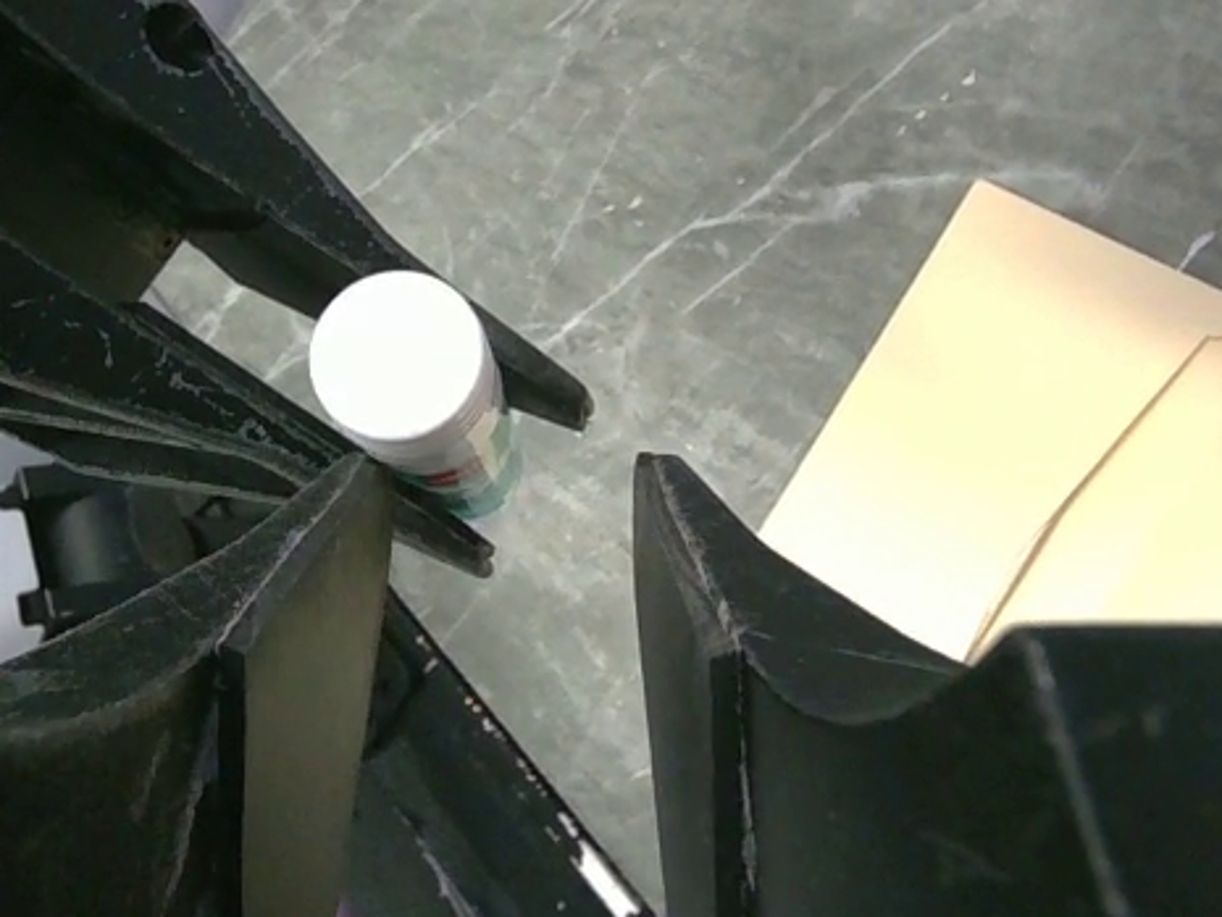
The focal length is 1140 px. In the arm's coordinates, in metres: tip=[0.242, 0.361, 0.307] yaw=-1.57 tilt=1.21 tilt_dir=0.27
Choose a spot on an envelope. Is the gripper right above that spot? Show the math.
Envelope: at (1049, 474)
Where the gripper would land: (512, 474)
Error right in the image ≈ 0.007 m
Error up in the image ≈ 0.031 m
Image right, in the arm's axes = (cos(yaw), sin(yaw)) = (cos(-1.57), sin(-1.57)) = (0.001, -1.000)
Image up, in the arm's axes = (-sin(yaw), cos(yaw)) = (1.000, 0.001)
Move = error right × image right + error up × image up = 0.007 × (0.001, -1.000) + 0.031 × (1.000, 0.001) = (0.031, -0.007) m
New position = tip + move = (0.242, 0.361) + (0.031, -0.007) = (0.273, 0.354) m
Length of the move = √(0.031² + (-0.007)²) = 0.032 m
Lined up (within 0.02 m)? 0.032 ≥ 0.02, so no
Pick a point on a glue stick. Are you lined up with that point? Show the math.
Glue stick: at (408, 387)
Where the gripper would land: (512, 474)
Error right in the image ≈ 0.007 m (measured in the arm's xy plane; from this camera angle, the point appears left of the landing spot)
Error up in the image ≈ 0.006 m
Image right, in the arm's axes = (cos(yaw), sin(yaw)) = (cos(-1.57), sin(-1.57)) = (0.001, -1.000)
Image up, in the arm's axes = (-sin(yaw), cos(yaw)) = (1.000, 0.001)
Move = error right × image right + error up × image up = 0.007 × (0.001, -1.000) + 0.006 × (1.000, 0.001) = (0.006, -0.007) m
New position = tip + move = (0.242, 0.361) + (0.006, -0.007) = (0.248, 0.354) m
Length of the move = √(0.006² + (-0.007)²) = 0.009 m
Lined up (within 0.02 m)? 0.009 < 0.02, so yes
